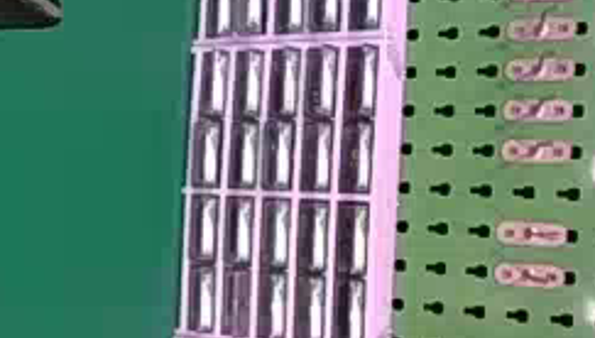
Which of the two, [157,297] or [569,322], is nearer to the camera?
[157,297]

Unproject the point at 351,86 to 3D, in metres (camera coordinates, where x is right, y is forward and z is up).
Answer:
(0.056, 0.556, 0.084)

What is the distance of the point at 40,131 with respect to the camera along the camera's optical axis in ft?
1.400

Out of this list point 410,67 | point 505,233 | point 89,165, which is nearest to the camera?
point 89,165

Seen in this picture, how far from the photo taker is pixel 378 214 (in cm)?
55.0

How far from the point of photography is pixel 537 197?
24.63 inches

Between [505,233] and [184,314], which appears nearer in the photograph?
[184,314]

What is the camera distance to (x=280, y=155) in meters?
0.568

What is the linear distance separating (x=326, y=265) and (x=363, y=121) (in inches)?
6.02

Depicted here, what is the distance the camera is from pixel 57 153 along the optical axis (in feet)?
1.445

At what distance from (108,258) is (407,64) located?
43.6cm

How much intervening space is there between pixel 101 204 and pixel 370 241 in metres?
0.260

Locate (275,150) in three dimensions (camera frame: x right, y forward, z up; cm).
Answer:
(-2.3, 57.2, 1.9)

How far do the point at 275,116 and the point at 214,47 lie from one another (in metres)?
0.112

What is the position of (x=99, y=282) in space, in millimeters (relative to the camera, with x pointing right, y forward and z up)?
(-180, 478, -104)

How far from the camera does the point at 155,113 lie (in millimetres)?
560

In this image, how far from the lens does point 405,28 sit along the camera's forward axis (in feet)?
2.253

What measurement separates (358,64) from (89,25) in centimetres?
25.8

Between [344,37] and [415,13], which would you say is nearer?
[344,37]

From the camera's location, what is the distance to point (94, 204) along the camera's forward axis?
476mm

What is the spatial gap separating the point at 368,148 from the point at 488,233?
0.720ft

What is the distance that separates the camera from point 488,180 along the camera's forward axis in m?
0.645

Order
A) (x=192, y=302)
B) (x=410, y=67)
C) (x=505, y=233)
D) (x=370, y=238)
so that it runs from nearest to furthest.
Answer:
(x=370, y=238) < (x=192, y=302) < (x=505, y=233) < (x=410, y=67)
